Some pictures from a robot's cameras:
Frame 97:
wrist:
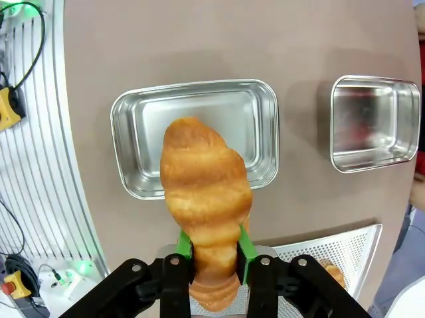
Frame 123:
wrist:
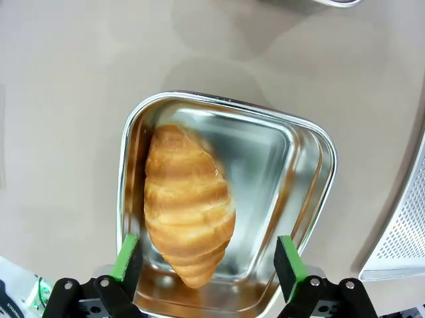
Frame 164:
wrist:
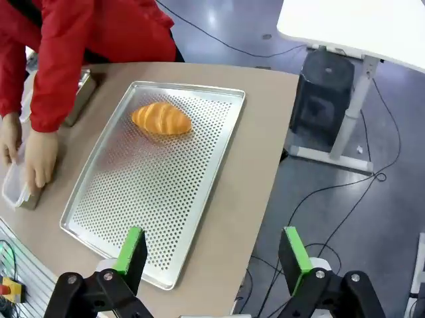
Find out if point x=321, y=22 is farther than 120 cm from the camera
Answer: No.
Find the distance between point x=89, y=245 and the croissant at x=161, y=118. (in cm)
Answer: 30
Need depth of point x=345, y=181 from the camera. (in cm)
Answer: 119
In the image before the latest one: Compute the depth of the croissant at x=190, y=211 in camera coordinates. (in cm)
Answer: 16
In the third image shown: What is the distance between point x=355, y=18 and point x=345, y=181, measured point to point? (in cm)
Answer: 90
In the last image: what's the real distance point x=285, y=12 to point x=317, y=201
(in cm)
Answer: 94
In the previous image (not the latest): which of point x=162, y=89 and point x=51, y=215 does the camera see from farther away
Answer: point x=51, y=215
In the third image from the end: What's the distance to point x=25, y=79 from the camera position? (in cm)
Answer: 38
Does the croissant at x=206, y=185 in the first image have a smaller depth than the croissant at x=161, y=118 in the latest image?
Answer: Yes.
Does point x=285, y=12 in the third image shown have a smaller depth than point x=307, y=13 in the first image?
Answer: No.
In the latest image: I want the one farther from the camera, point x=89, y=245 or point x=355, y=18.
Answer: point x=355, y=18
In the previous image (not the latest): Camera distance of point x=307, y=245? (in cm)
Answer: 22
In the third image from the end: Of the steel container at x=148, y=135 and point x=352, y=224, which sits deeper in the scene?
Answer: point x=352, y=224
